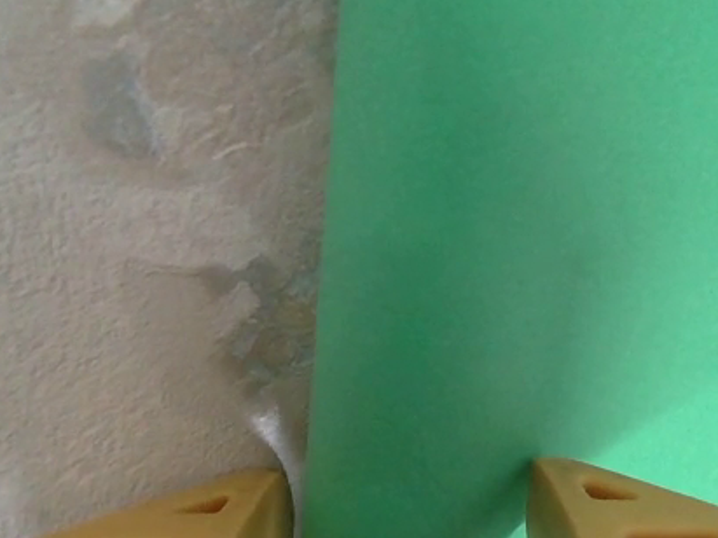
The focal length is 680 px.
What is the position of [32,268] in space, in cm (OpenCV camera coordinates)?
(-3.5, 0.0, 7.5)

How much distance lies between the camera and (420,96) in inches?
2.94

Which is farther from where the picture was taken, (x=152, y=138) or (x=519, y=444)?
(x=519, y=444)

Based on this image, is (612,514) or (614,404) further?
(614,404)

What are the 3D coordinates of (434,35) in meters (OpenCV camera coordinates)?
(0.008, -0.025, 0.072)

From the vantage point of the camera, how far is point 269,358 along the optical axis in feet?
0.282

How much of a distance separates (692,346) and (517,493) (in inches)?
1.32

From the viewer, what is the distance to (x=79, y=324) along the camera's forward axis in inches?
3.09

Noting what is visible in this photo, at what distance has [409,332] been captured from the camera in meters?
0.086

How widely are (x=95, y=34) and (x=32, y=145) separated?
0.043 ft

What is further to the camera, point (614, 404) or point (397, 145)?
point (614, 404)

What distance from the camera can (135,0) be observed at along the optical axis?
67mm

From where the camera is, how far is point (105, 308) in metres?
0.078

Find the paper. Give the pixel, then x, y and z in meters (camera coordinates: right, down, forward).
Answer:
(610, 144), at (0.031, -0.015, 0.082)

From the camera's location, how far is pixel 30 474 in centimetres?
8.4

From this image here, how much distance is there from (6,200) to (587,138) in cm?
6.6

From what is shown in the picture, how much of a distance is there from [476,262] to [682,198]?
0.030 m

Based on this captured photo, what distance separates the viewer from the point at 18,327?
3.03 inches
